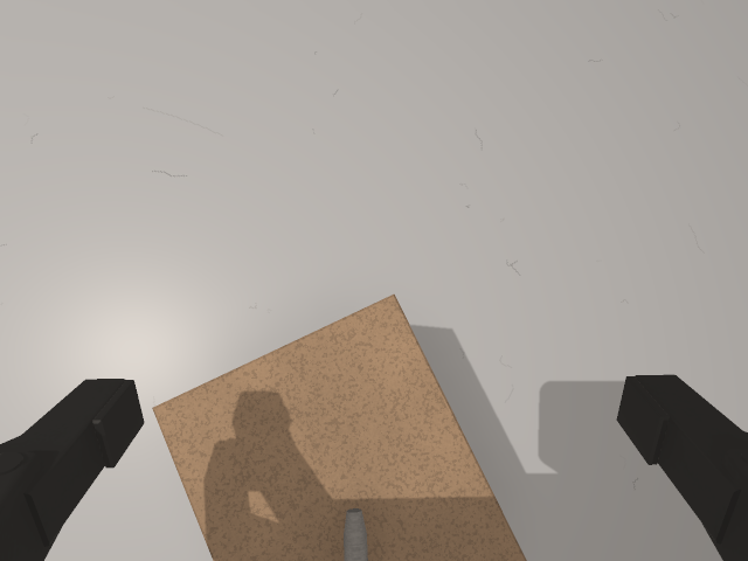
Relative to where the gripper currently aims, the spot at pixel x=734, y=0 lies 24 centimetres to the right and 12 centimetres up.
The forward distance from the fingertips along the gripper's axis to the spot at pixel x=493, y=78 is 22 centimetres.
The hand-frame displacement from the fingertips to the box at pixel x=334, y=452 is 1 centimetre to the left, 5 centimetres down and 3 centimetres forward.
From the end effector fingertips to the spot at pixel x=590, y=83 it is 27 centimetres.
